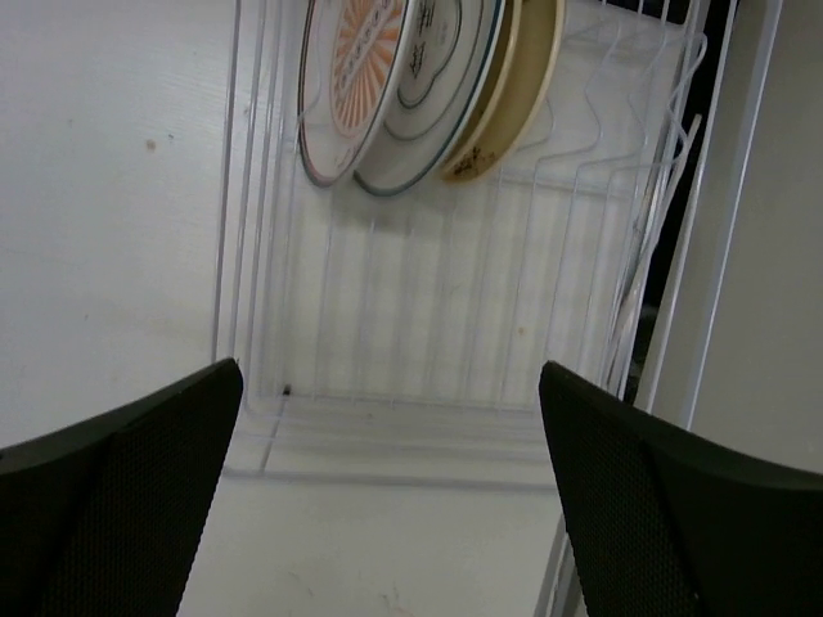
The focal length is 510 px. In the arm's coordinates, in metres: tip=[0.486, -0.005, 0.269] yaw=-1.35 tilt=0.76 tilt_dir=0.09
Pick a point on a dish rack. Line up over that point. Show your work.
Dish rack: at (392, 327)
Going straight down, the gripper lands at: (366, 293)
Error right in the image ~ 0.021 m
Error up in the image ~ -0.028 m
Image right, in the arm's axes = (cos(yaw), sin(yaw)) = (cos(-1.35), sin(-1.35)) = (0.219, -0.976)
Image up, in the arm's axes = (-sin(yaw), cos(yaw)) = (0.976, 0.219)
Move = error right * image right + error up * image up = 0.021 * (0.219, -0.976) + (-0.028) * (0.976, 0.219) = (-0.023, -0.027) m
Target = tip + move = (0.486, -0.005) + (-0.023, -0.027) = (0.463, -0.032) m
Length of the move = sqrt((-0.023)**2 + (-0.027)**2) = 0.035 m
Lined up before the move (within 0.02 m)? 0.035 >= 0.02, so no
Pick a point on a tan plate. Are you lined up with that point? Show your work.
Tan plate: at (518, 106)
Going straight down, the gripper lands at: (366, 293)
Error right in the image ~ 0.080 m
Error up in the image ~ 0.113 m
Image right, in the arm's axes = (cos(yaw), sin(yaw)) = (cos(-1.35), sin(-1.35)) = (0.219, -0.976)
Image up, in the arm's axes = (-sin(yaw), cos(yaw)) = (0.976, 0.219)
Move = error right * image right + error up * image up = 0.080 * (0.219, -0.976) + 0.113 * (0.976, 0.219) = (0.128, -0.053) m
Target = tip + move = (0.486, -0.005) + (0.128, -0.053) = (0.614, -0.058) m
Length of the move = sqrt(0.128**2 + (-0.053)**2) = 0.139 m
Lined up (within 0.02 m)? 0.139 >= 0.02, so no
